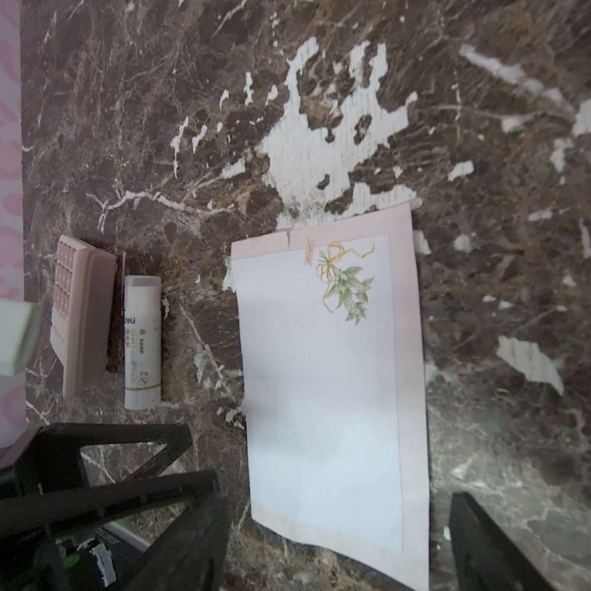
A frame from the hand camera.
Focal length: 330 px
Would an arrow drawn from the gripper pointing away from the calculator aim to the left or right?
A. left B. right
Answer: B. right
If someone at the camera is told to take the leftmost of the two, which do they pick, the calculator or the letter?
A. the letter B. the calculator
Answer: B. the calculator
